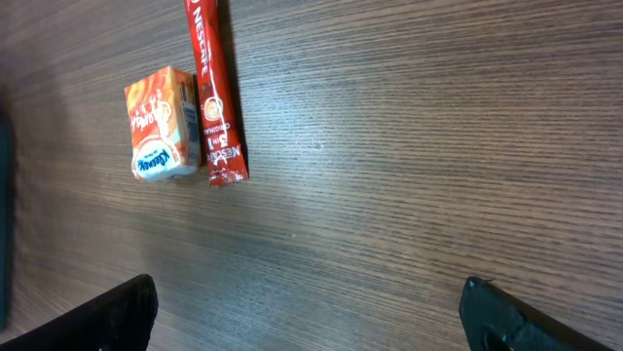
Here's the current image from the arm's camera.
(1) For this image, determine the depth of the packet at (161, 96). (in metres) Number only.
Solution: 0.218
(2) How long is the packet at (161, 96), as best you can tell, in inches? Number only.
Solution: 3.0
